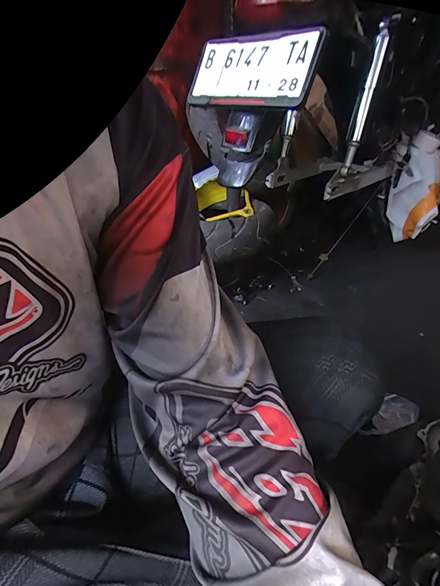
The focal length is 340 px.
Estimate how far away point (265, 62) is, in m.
0.681
